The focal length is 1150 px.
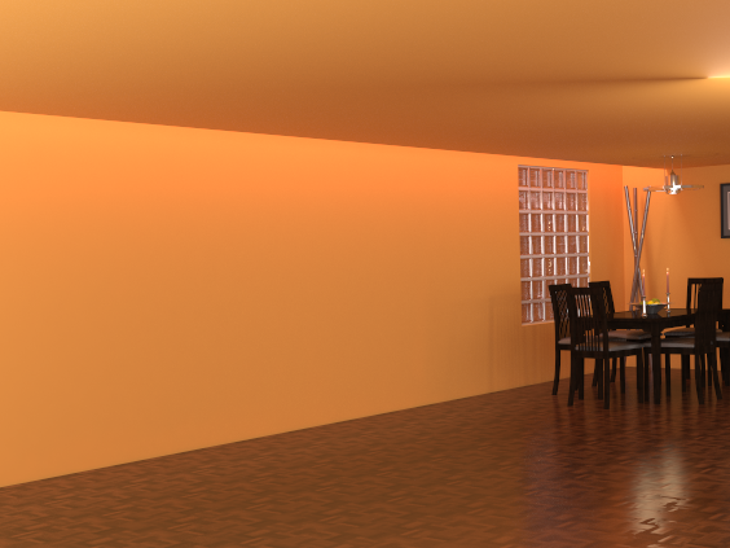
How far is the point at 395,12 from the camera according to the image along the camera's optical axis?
3.21 metres

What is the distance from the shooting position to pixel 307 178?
23.2ft

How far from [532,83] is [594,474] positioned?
6.09 feet

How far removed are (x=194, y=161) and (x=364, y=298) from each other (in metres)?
1.62

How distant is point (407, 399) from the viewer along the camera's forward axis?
306 inches

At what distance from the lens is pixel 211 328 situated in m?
6.47

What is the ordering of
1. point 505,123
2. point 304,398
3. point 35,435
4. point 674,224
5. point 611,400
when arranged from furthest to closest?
point 674,224 → point 611,400 → point 304,398 → point 505,123 → point 35,435

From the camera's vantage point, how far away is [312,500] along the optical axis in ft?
16.1

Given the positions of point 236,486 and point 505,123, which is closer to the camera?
point 236,486

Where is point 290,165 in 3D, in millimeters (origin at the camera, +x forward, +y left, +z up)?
(6967, 448, 655)

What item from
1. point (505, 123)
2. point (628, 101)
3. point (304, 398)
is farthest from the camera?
point (304, 398)

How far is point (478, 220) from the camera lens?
8.44m

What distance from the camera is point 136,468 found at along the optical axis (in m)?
5.84

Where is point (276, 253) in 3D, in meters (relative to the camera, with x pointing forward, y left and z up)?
(6.86, 0.53, 0.12)

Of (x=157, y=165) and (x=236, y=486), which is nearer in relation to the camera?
(x=236, y=486)

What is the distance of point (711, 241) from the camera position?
9.59 m

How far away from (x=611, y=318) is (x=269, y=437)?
8.37ft

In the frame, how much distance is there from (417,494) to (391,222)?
9.86 ft

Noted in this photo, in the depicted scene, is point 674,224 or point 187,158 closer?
point 187,158

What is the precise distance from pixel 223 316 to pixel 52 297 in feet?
3.69

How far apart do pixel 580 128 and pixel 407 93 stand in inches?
73.3

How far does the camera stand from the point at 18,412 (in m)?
5.54

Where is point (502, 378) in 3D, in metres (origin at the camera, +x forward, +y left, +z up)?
(8.66, -1.05, -0.80)
